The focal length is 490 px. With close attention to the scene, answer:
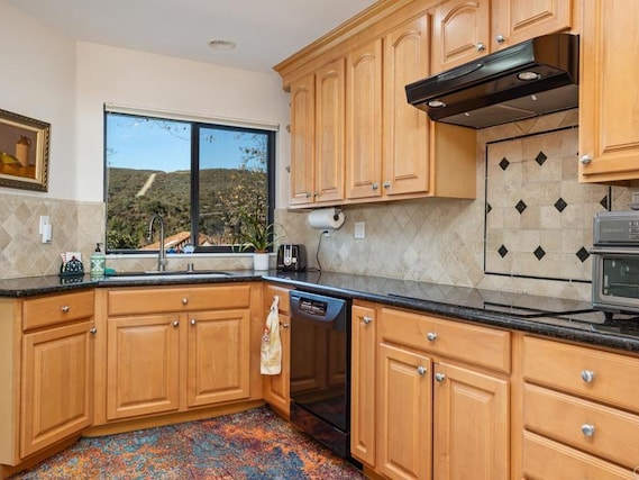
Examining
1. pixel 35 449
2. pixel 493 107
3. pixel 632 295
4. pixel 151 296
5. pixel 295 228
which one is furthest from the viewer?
pixel 295 228

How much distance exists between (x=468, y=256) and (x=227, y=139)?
2251mm

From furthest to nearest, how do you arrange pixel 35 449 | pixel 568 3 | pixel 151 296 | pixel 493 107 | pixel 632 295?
pixel 151 296, pixel 35 449, pixel 493 107, pixel 568 3, pixel 632 295

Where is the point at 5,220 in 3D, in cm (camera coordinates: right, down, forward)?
(-177, -11, 280)

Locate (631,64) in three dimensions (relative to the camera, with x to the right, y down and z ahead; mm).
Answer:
(995, -558, 1529)

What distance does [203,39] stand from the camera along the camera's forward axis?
10.8 feet

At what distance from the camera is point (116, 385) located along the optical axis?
2.87 meters

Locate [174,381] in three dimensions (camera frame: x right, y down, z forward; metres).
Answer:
(-0.88, 0.86, 3.00)

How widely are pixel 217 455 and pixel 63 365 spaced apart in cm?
94

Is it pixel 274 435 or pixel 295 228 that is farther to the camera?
pixel 295 228

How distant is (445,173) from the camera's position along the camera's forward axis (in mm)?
2394

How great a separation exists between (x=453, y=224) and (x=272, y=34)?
1699 millimetres

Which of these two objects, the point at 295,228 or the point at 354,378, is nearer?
the point at 354,378

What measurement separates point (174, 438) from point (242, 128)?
2.34 metres

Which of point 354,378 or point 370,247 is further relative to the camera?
point 370,247

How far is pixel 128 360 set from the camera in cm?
289

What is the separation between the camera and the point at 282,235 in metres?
4.01

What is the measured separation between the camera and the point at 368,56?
2.78 metres

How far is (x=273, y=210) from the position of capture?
4.04 m

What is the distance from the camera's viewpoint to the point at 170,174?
373 cm

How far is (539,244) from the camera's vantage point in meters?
2.17

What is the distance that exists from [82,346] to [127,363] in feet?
0.90

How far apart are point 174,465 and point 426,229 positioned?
72.3 inches
